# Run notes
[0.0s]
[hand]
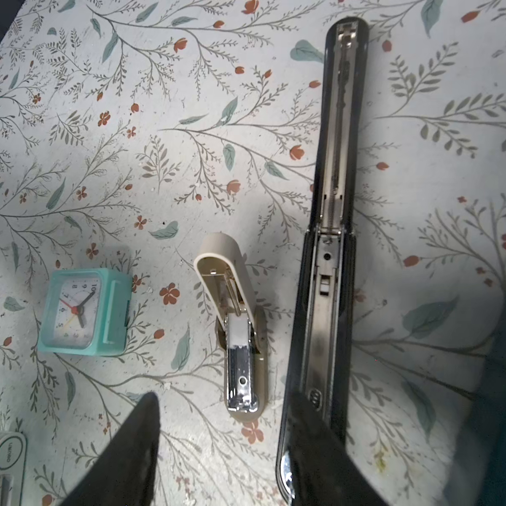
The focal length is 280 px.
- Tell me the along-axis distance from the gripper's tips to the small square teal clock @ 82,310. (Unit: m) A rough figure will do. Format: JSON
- {"answer_m": 0.12}
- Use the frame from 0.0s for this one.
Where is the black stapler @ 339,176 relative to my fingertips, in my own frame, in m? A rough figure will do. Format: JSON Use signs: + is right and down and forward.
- {"right_m": 0.07, "down_m": -0.05, "forward_m": 0.11}
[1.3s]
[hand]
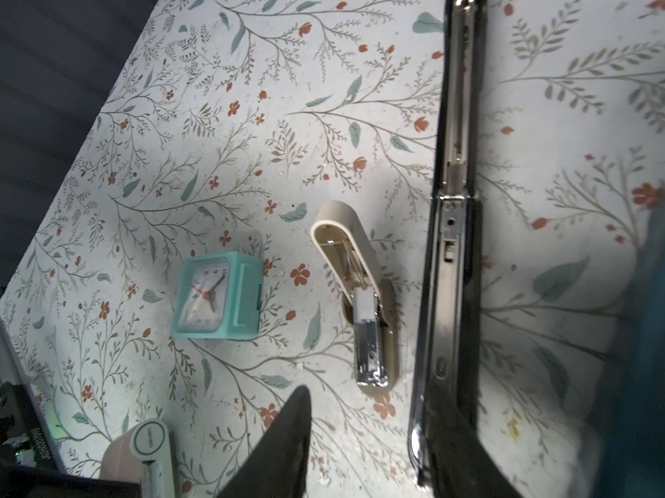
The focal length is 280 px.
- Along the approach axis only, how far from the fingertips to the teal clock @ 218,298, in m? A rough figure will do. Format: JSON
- {"answer_m": 0.11}
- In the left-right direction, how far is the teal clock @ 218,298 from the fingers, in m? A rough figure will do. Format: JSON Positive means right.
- {"right_m": -0.11}
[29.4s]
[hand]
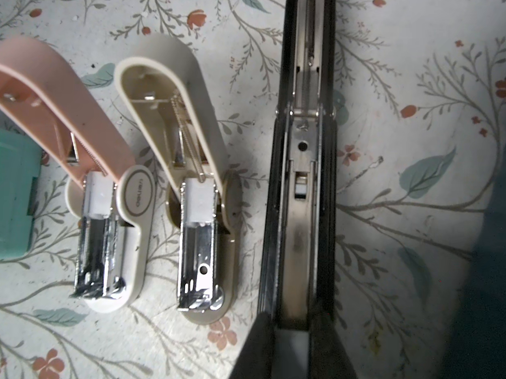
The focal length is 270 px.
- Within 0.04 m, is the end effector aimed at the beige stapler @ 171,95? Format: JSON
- {"answer": false}
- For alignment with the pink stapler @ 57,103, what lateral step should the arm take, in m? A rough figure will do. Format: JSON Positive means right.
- {"right_m": -0.08}
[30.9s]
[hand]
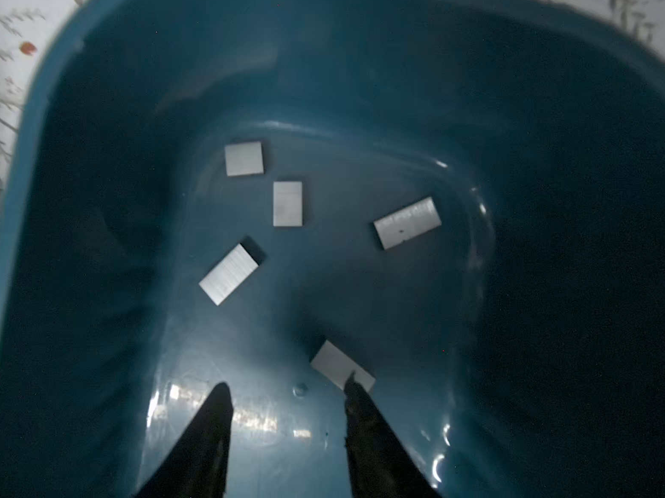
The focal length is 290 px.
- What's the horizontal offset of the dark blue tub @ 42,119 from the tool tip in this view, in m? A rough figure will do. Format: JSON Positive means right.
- {"right_m": -0.06}
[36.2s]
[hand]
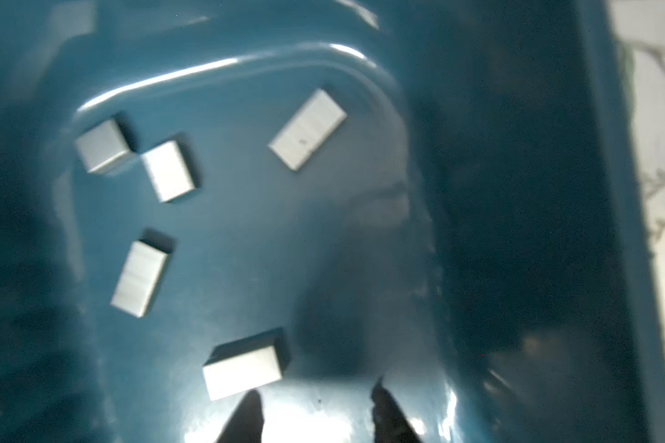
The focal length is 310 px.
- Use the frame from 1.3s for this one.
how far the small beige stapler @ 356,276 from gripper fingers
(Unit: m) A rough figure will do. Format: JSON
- {"answer_m": 0.08}
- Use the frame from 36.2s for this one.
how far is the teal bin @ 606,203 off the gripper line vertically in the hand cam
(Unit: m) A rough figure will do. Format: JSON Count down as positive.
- {"down_m": -0.07}
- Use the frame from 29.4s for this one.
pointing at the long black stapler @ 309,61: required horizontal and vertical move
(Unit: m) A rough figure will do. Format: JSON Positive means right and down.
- {"right_m": 0.01, "down_m": -0.07}
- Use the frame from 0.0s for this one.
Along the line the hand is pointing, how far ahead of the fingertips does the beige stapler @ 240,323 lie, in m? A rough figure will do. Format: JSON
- {"answer_m": 0.08}
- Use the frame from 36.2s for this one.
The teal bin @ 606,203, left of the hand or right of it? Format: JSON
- {"answer": "right"}
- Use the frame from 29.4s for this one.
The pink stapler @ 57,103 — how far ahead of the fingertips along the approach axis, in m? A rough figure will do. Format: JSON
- {"answer_m": 0.03}
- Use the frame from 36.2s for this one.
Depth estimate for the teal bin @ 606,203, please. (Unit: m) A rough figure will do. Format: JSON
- {"answer_m": 0.05}
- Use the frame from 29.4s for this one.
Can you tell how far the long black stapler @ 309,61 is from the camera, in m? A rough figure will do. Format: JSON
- {"answer_m": 0.12}
